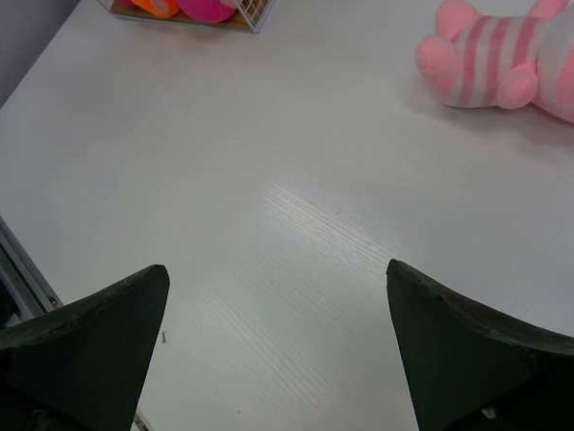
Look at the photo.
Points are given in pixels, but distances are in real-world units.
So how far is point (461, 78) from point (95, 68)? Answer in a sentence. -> The real-world distance between point (461, 78) and point (95, 68) is approximately 0.551 m.
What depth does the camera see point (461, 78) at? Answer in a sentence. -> Seen from the camera, point (461, 78) lies at a depth of 0.306 m.
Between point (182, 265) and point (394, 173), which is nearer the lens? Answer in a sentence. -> Of the two, point (394, 173) and point (182, 265), the one nearest the camera is point (394, 173).
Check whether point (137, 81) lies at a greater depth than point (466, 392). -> Yes.
